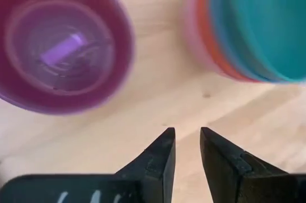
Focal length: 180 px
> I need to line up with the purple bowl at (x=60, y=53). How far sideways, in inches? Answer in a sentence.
The sideways correction needed to align the end effector with the purple bowl at (x=60, y=53) is 4.6 in to the left.
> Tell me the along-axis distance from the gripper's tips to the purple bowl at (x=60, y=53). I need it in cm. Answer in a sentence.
Along the tool axis, the purple bowl at (x=60, y=53) sits beyond the tool tip by 8.2 cm.
